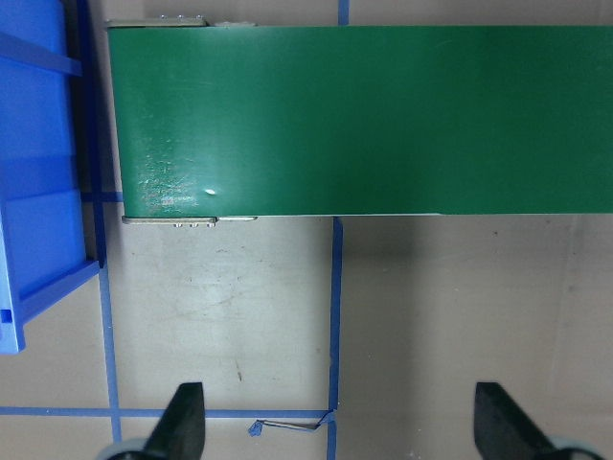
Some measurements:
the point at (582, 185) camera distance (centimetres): 37
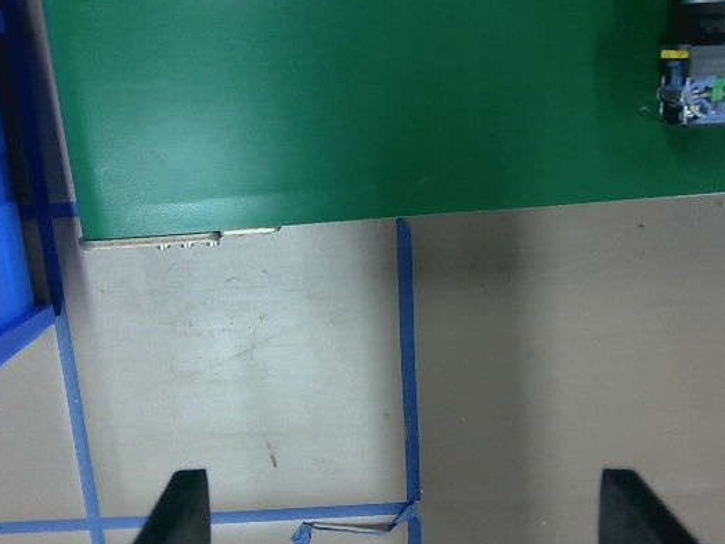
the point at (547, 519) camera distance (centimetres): 49
